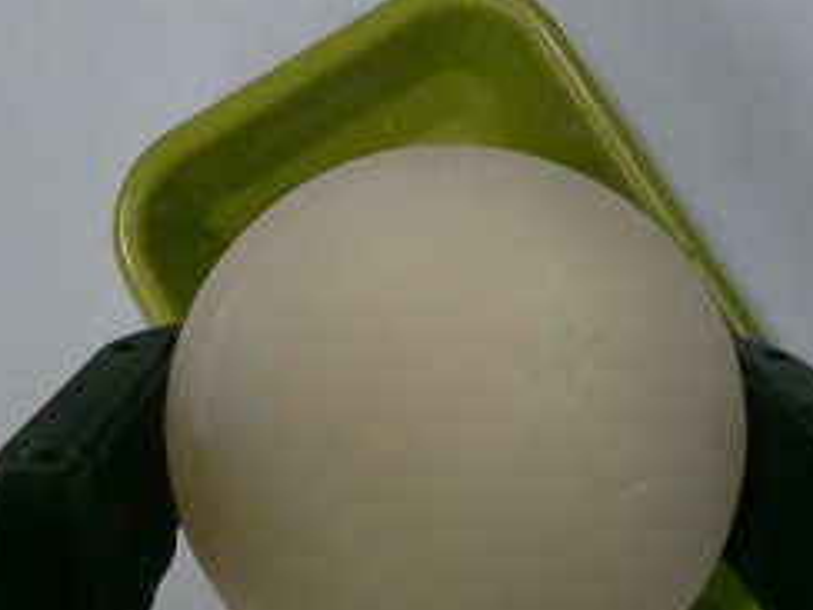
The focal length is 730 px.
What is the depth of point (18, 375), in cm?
17.1
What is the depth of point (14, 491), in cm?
6.4
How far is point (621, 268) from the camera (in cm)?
7.4
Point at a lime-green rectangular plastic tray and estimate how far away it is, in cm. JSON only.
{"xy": [451, 71], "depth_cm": 14.8}
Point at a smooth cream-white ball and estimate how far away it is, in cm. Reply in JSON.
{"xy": [458, 401], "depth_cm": 7.2}
